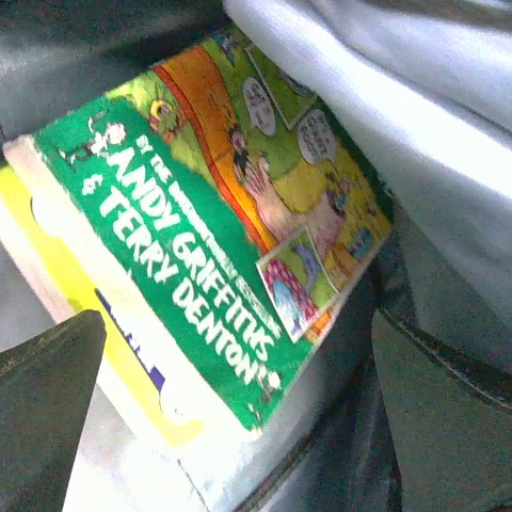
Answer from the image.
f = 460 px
From the lens, the green paperback seen at (208,267) is about 170 mm away.
The off-center distance of the green paperback seen at (208,267) from the gripper centerline is 11 mm left.
